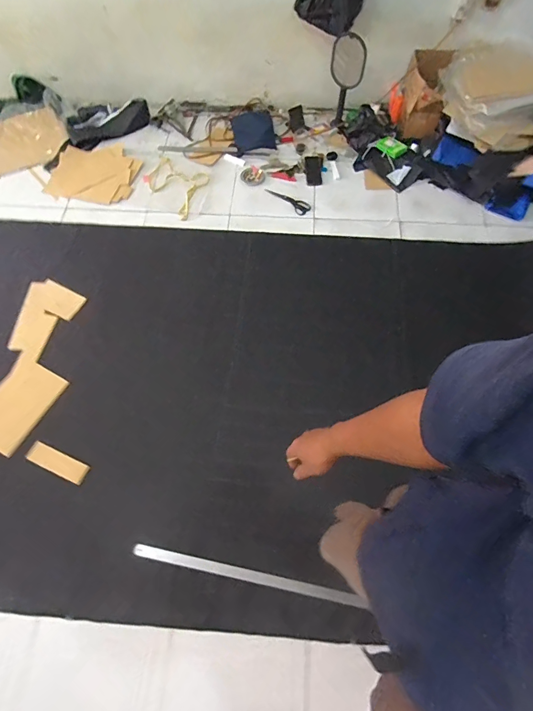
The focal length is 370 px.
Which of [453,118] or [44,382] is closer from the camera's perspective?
[44,382]

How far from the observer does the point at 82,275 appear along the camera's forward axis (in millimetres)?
1677

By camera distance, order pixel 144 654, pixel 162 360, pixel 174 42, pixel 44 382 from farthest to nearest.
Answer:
pixel 174 42 > pixel 162 360 > pixel 44 382 > pixel 144 654

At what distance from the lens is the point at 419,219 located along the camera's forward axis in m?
1.750

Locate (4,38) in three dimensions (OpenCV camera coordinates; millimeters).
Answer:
(-1241, -1499, 1763)

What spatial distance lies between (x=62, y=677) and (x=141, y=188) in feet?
6.088

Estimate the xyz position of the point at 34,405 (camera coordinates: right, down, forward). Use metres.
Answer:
(-0.856, 0.184, 1.374)

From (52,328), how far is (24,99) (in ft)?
4.351

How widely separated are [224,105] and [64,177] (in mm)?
950

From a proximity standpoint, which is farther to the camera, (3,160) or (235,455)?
(3,160)

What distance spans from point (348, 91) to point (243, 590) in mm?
2203

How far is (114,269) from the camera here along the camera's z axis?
1724mm

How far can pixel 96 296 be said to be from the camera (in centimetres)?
164.5

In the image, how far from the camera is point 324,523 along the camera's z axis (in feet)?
3.943

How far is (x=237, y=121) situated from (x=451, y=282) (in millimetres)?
1388

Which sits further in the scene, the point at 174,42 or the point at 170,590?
the point at 174,42

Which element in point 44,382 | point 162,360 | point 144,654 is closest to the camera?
point 144,654

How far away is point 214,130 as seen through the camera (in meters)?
1.940

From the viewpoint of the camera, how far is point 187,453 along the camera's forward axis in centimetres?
131.6

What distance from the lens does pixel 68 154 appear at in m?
1.856

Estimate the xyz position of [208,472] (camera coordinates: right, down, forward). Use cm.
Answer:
(-20.0, 40.5, 128.6)

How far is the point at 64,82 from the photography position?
1.931 m

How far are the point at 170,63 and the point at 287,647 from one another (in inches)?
100.90
